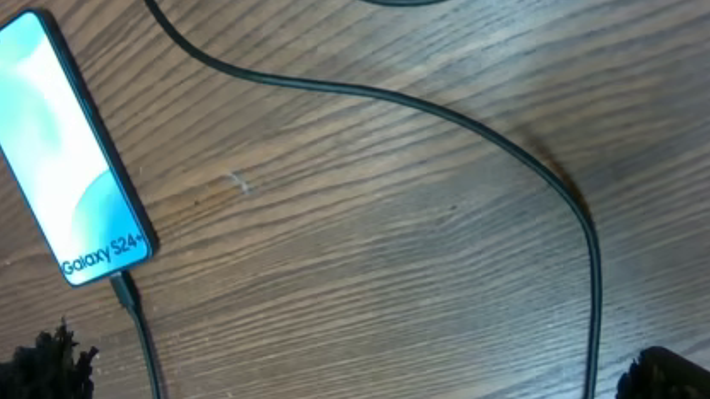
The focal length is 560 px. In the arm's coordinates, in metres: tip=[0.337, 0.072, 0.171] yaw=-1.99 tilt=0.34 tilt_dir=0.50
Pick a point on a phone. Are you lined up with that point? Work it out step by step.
Phone: at (21, 72)
Spot straight below the gripper: (471, 163)
Error right in the image ~ -0.260 m
Error up in the image ~ 0.040 m
Image right, in the arm's axes = (cos(yaw), sin(yaw)) = (cos(-1.99), sin(-1.99)) = (-0.407, -0.913)
Image up, in the arm's axes = (-sin(yaw), cos(yaw)) = (0.913, -0.407)
Move = error right * image right + error up * image up = -0.260 * (-0.407, -0.913) + 0.040 * (0.913, -0.407) = (0.142, 0.221) m
New position = tip + move = (0.337, 0.072) + (0.142, 0.221) = (0.479, 0.293) m
Length of the move = sqrt(0.142**2 + 0.221**2) = 0.263 m
Lined up (within 0.02 m)? 0.263 >= 0.02, so no
